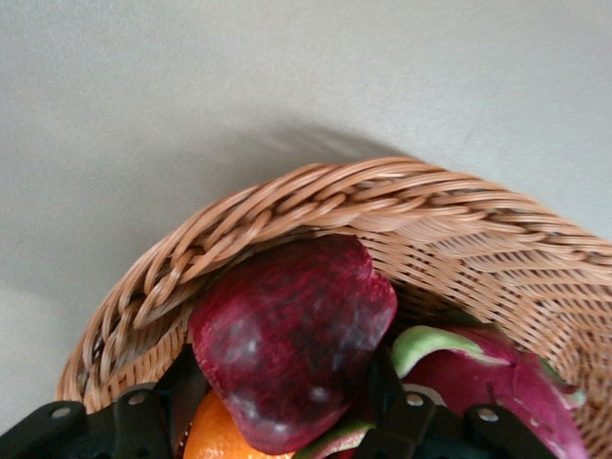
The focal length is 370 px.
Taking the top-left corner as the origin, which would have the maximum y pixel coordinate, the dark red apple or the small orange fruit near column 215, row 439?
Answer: the small orange fruit
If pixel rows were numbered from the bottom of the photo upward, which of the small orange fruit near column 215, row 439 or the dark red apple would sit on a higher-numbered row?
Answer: the dark red apple
